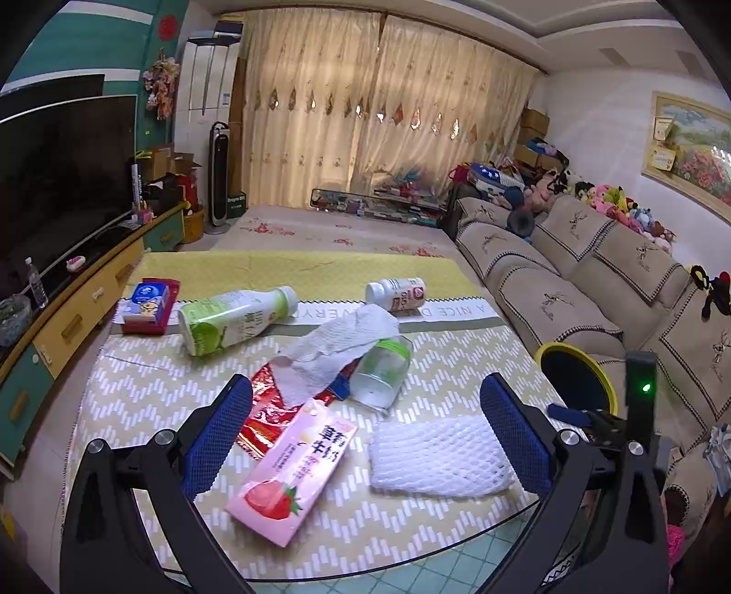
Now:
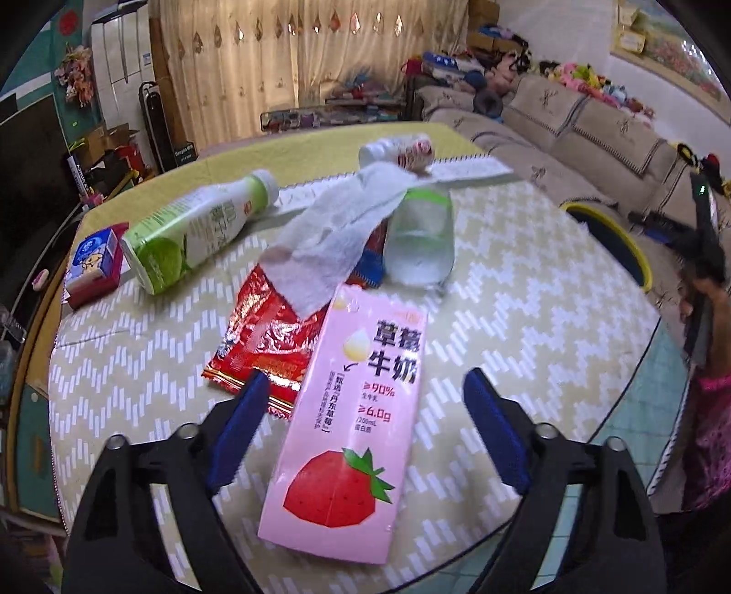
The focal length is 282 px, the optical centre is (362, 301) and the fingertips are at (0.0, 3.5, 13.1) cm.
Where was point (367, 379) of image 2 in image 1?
[308, 453]
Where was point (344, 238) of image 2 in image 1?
[327, 364]
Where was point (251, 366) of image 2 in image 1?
[248, 426]
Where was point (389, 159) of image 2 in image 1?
[386, 299]
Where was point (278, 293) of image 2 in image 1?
[276, 387]
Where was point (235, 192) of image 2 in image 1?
[265, 304]
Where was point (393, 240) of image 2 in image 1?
[356, 375]
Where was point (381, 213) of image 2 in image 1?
[357, 352]
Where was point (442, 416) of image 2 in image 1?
[353, 490]
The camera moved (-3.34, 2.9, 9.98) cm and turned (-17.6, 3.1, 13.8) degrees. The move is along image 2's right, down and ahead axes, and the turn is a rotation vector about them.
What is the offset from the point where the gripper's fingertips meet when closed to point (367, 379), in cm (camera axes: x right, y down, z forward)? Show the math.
Same point in image 1: (308, 453)
Lens distortion: too large to triangulate
Depth ≈ 11.6 cm
Right of the camera = (x − centre x) × depth / focal length = (367 − 362) × 11.6 / 282 = 0.2 cm
Down from the camera = (y − centre y) × depth / focal length = (379 − 301) × 11.6 / 282 = 3.2 cm
From the fingertips = (right, down, depth) − fingertips = (0.2, 3.2, 11.6) − (0.0, 3.5, 13.1) = (0.2, -0.3, -1.5) cm
Between the fingers? yes
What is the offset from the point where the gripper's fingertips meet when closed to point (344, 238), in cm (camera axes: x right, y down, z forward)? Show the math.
Same point in image 1: (327, 364)
Lens distortion: too large to triangulate
Depth ≈ 19.0 cm
Right of the camera ≈ -1.3 cm
Down from the camera ≈ -4.4 cm
From the fingertips = (right, down, depth) − fingertips = (-1.3, -4.4, 19.0) − (0.0, 3.5, 13.1) = (-1.3, -7.9, 5.9) cm
Between the fingers? no
